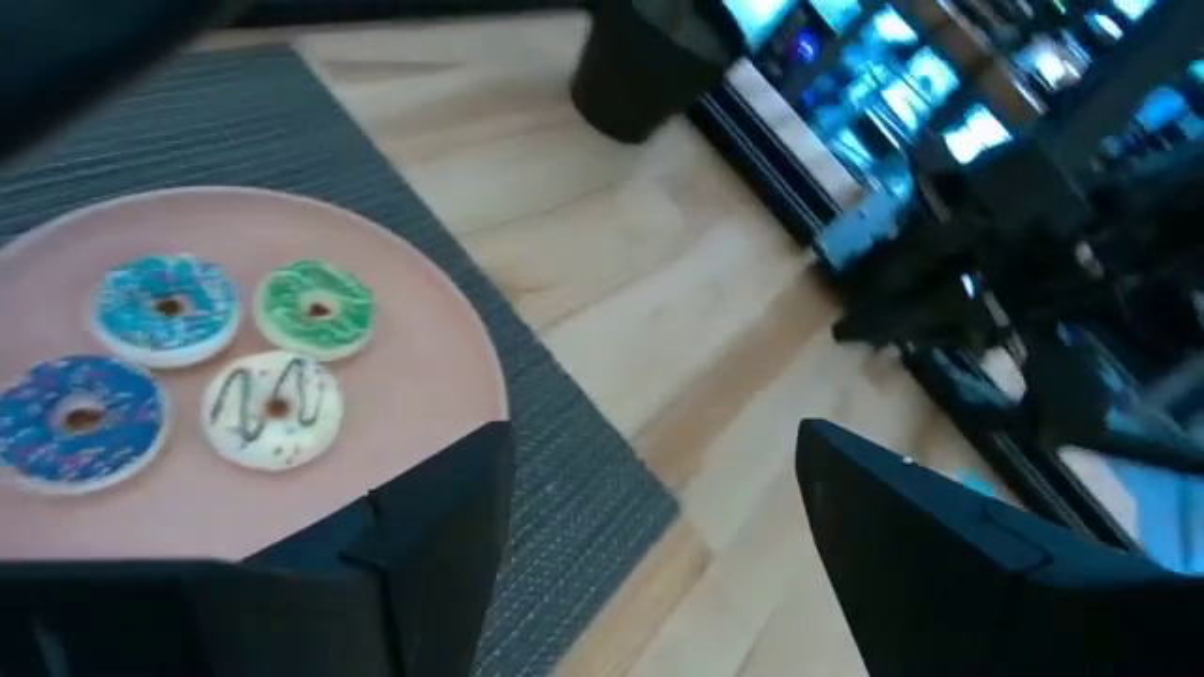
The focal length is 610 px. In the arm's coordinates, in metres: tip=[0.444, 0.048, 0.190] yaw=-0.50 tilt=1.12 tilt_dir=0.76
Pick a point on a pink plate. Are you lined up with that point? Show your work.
Pink plate: at (198, 508)
Spot straight below the gripper: (374, 655)
Error right in the picture ~ -0.076 m
Error up in the picture ~ 0.038 m
Picture right, in the arm's axes = (cos(yaw), sin(yaw)) = (cos(-0.50), sin(-0.50)) = (0.878, -0.479)
Picture up, in the arm's axes = (-sin(yaw), cos(yaw)) = (0.479, 0.878)
Move = error right * picture right + error up * picture up = -0.076 * (0.878, -0.479) + 0.038 * (0.479, 0.878) = (-0.049, 0.070) m
Target = tip + move = (0.444, 0.048) + (-0.049, 0.070) = (0.395, 0.118) m
Length of the move = sqrt((-0.049)**2 + 0.070**2) = 0.085 m
Lined up (within 0.02 m)? 0.085 >= 0.02, so no
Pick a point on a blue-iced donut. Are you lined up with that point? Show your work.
Blue-iced donut: at (85, 405)
Spot straight below the gripper: (374, 655)
Error right in the picture ~ -0.119 m
Error up in the picture ~ 0.060 m
Picture right, in the arm's axes = (cos(yaw), sin(yaw)) = (cos(-0.50), sin(-0.50)) = (0.878, -0.479)
Picture up, in the arm's axes = (-sin(yaw), cos(yaw)) = (0.479, 0.878)
Move = error right * picture right + error up * picture up = -0.119 * (0.878, -0.479) + 0.060 * (0.479, 0.878) = (-0.076, 0.110) m
Target = tip + move = (0.444, 0.048) + (-0.076, 0.110) = (0.368, 0.158) m
Length of the move = sqrt((-0.076)**2 + 0.110**2) = 0.134 m
Lined up (within 0.02 m)? 0.134 >= 0.02, so no
